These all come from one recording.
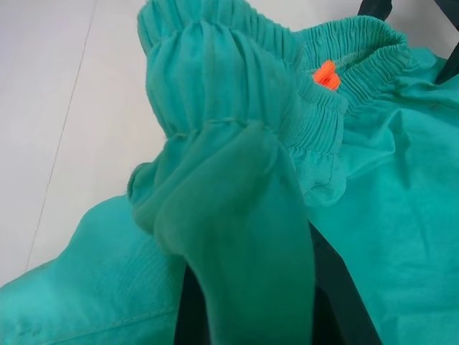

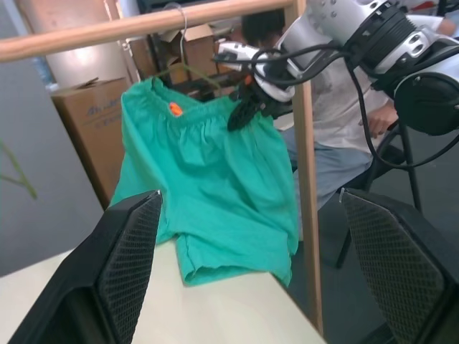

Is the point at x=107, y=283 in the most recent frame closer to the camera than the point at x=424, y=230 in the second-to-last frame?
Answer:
yes
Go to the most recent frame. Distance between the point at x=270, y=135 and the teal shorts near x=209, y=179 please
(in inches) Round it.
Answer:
5 inches
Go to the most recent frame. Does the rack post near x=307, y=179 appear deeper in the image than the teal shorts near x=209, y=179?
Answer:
yes
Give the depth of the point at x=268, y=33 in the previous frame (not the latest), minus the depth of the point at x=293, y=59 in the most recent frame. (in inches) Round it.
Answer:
-10 inches
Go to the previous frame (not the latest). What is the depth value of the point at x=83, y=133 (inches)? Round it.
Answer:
11 inches
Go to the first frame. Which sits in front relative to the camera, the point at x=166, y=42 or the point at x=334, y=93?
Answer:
the point at x=166, y=42
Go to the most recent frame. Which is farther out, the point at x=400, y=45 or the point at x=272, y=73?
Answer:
the point at x=272, y=73
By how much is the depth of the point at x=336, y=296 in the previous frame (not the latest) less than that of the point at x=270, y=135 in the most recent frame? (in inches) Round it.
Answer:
14 inches
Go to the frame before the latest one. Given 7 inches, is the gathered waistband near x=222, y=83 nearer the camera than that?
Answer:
yes
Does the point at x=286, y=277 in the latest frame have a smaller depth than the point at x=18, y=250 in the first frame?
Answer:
no
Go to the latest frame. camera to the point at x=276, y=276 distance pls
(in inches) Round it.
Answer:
15 inches
